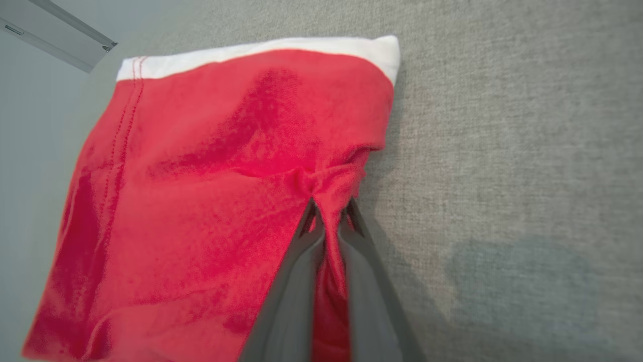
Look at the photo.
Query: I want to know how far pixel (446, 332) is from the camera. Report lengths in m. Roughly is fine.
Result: 0.08 meters
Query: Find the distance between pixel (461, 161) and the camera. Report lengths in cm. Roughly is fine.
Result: 9 centimeters
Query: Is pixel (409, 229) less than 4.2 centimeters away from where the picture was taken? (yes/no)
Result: No
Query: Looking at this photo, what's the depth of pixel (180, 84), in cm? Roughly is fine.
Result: 16 centimeters
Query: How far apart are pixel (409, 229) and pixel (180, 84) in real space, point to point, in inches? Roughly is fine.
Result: 6 inches
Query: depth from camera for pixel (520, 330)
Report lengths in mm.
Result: 75 millimeters
